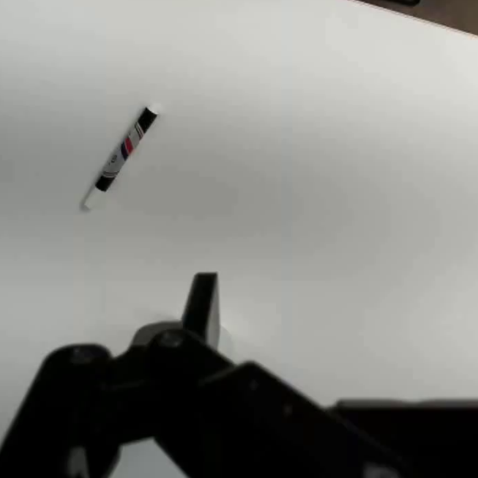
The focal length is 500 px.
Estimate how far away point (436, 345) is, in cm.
61.4
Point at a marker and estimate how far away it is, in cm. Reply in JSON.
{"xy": [130, 143], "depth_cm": 58.6}
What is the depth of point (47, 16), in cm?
56.1
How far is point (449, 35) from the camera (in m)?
0.521
